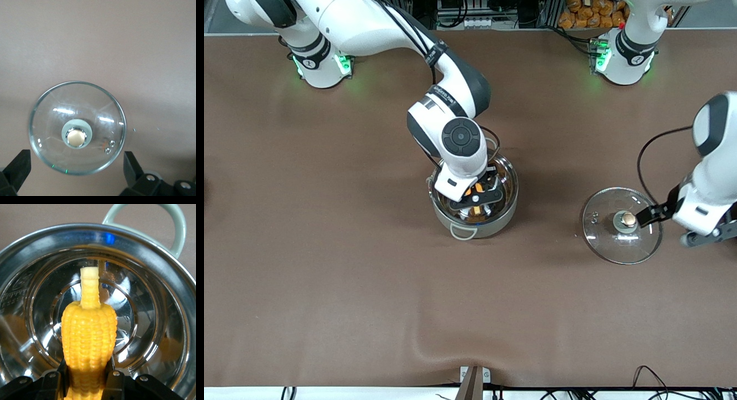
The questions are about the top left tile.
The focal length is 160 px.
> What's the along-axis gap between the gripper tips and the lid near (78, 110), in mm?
230 millimeters
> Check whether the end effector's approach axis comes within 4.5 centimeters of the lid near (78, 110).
yes
